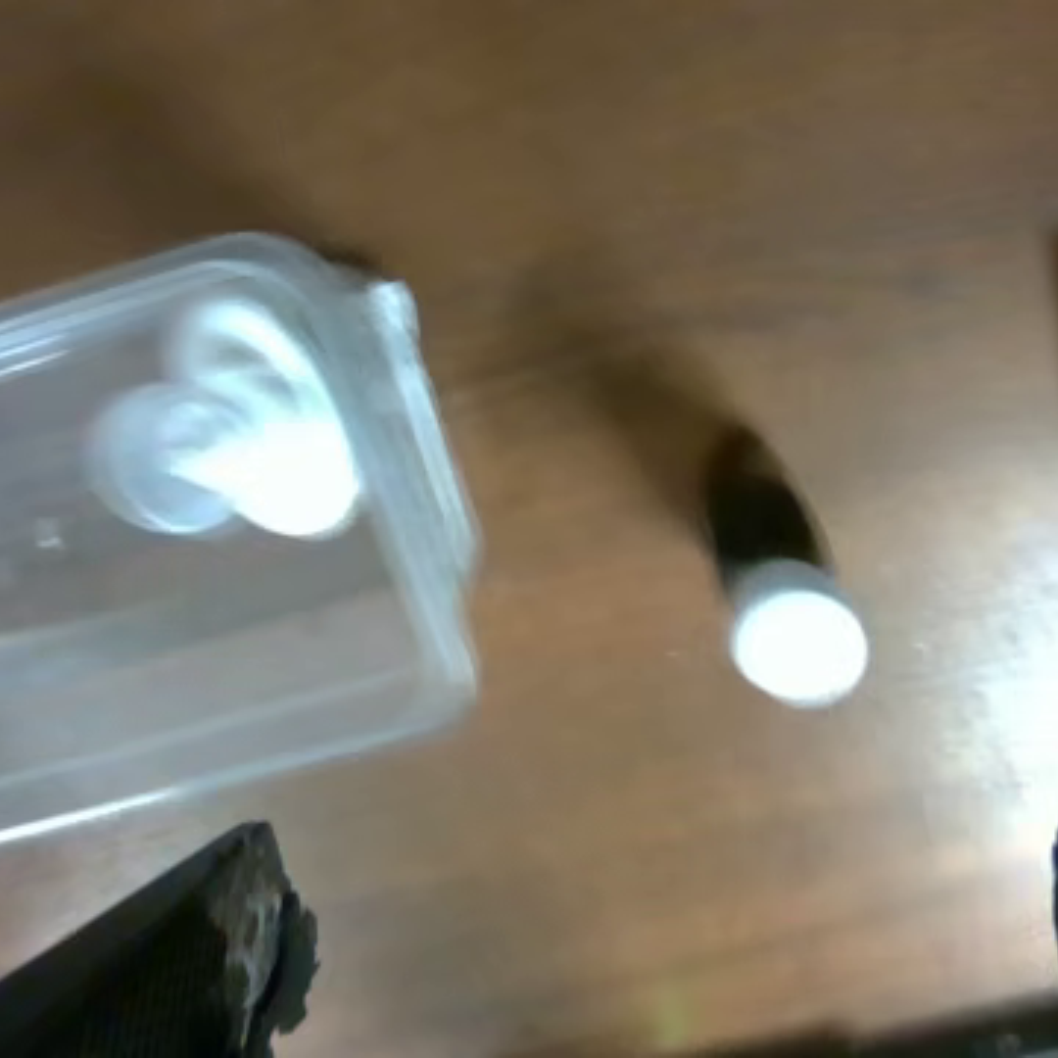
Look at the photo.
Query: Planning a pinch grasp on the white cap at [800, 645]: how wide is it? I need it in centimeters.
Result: 3.2
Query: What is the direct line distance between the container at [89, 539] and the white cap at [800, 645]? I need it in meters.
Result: 0.262
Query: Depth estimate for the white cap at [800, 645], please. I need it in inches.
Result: 9.2
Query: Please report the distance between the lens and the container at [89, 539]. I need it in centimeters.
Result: 34.3
